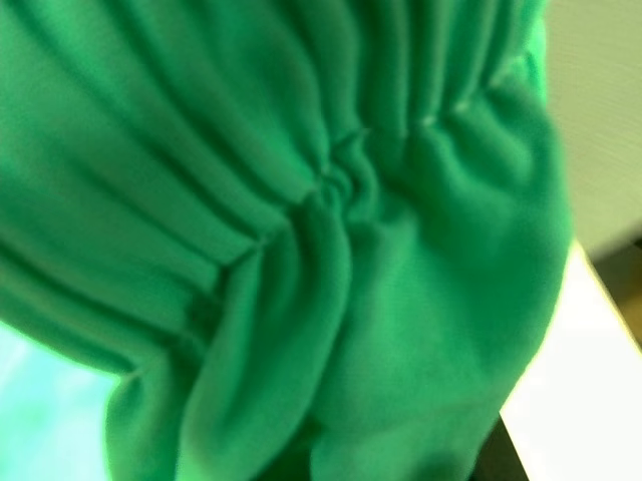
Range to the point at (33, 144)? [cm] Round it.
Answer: ~10 cm.
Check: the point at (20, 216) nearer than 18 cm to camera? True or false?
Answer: True.
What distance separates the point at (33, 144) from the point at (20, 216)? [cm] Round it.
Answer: ~2 cm.
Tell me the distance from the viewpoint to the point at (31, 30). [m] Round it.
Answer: ~0.08 m.
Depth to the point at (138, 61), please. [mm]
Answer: ~98 mm.
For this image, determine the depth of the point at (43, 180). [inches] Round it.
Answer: ~4 in.
